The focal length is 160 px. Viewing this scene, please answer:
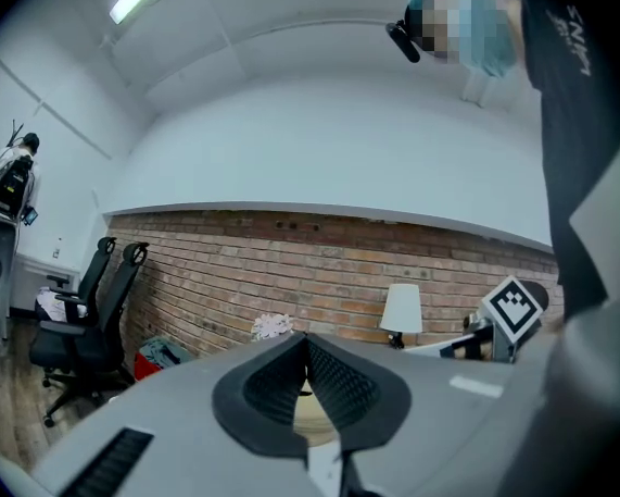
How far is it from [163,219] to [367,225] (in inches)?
57.30

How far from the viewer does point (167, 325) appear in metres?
0.746

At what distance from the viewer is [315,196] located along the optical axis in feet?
2.339

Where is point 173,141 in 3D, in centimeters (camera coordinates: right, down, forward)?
(-129.8, -104.7, 112.1)

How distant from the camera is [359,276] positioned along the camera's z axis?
2.376ft

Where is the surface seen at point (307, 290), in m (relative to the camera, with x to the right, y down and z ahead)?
(-0.009, 0.194, 0.733)

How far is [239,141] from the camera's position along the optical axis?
0.914 m

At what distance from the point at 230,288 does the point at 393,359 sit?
0.859 m

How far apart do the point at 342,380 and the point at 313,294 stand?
26.55 inches

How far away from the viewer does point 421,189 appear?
2.182ft

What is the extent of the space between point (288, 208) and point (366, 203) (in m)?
0.362

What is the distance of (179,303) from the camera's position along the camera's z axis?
2.566 feet

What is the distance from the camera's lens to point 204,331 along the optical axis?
0.720 metres

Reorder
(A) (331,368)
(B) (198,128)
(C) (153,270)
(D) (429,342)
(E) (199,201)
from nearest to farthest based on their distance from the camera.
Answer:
(A) (331,368) → (D) (429,342) → (E) (199,201) → (C) (153,270) → (B) (198,128)

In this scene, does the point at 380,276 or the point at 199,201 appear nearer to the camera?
the point at 380,276

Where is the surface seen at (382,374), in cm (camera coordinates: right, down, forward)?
(2.9, 4.9, 5.2)

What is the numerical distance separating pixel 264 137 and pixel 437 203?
3.327 feet

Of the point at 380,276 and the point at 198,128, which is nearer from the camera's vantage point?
the point at 380,276

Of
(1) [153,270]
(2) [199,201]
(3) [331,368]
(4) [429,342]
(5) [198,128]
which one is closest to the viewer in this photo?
(3) [331,368]

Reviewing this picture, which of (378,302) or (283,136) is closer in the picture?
(378,302)

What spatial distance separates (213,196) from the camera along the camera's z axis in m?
0.799

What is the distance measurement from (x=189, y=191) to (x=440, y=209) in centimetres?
135.9

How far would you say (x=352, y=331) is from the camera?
0.657m
